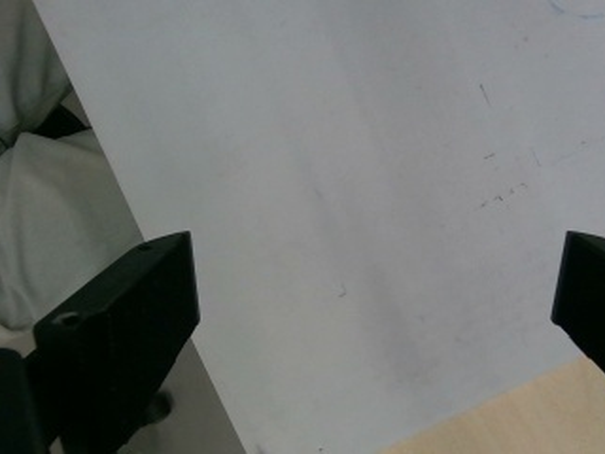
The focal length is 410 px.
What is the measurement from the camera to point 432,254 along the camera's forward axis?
25.5 cm

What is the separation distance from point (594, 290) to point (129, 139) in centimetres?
26.1

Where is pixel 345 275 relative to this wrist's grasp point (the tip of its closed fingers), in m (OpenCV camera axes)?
(0.009, 0.022, 0.147)

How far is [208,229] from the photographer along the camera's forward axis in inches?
10.39

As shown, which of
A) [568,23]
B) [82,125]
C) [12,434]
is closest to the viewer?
[12,434]

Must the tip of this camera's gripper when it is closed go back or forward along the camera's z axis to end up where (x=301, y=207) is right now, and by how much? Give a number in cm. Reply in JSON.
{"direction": "forward", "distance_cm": 14.9}

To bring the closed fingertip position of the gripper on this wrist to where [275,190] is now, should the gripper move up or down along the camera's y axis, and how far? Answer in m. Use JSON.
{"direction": "up", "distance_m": 0.032}

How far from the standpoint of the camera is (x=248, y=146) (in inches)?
10.31

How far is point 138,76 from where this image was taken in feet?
0.876

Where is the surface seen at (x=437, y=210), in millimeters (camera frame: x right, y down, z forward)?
(86, -10, 254)

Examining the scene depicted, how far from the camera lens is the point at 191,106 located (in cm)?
26.4

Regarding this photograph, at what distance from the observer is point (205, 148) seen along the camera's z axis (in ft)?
0.866

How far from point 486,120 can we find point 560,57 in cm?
6.2

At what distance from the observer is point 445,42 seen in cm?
25.3

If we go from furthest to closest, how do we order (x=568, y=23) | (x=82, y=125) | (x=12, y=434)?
1. (x=82, y=125)
2. (x=568, y=23)
3. (x=12, y=434)

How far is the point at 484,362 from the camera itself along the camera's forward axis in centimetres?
25.3

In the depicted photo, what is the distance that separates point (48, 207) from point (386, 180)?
31.4 cm

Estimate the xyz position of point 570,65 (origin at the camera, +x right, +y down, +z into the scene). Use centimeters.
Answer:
(17.1, -10.3, 24.7)

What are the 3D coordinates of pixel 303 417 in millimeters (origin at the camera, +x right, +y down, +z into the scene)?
(1, 121, 260)

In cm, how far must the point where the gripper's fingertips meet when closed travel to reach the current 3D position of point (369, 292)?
15.2

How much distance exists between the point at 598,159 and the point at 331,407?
0.233 m

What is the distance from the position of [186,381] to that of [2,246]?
0.655 metres

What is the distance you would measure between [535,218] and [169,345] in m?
0.242

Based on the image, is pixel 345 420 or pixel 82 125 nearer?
pixel 345 420

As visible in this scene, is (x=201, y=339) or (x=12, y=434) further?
(x=201, y=339)

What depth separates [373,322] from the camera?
258mm

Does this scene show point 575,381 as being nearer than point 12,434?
No
